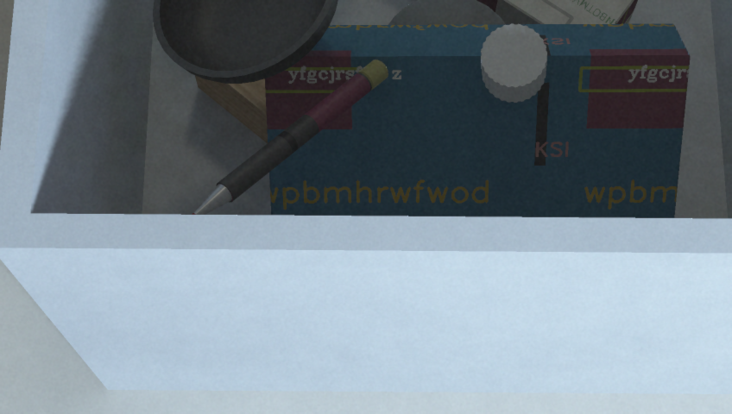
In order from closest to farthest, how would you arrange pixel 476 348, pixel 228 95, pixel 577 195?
pixel 476 348
pixel 577 195
pixel 228 95

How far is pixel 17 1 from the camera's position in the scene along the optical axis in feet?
1.544

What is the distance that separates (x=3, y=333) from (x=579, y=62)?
11.42 inches

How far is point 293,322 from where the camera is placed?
20.88 inches

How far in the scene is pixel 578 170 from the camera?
61.0 cm

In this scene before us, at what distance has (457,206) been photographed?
2.031 ft

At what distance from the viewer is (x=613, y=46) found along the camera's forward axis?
595 millimetres

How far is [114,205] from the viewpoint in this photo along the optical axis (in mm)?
600

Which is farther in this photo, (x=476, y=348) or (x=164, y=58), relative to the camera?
(x=164, y=58)

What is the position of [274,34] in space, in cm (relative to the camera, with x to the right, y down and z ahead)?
(-3.8, -7.1, 58.8)

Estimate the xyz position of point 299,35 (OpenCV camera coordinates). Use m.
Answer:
(-0.027, -0.070, 0.583)

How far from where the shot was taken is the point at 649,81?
1.938 ft

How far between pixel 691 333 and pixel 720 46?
0.202 m

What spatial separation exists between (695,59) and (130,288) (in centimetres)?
34.0

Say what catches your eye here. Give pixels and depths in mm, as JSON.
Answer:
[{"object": "cap", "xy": [514, 63], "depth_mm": 562}, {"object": "box", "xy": [479, 139], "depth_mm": 604}]

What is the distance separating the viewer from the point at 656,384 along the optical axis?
63.3 centimetres

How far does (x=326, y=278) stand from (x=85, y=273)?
80mm

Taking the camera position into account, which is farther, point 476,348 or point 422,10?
point 422,10
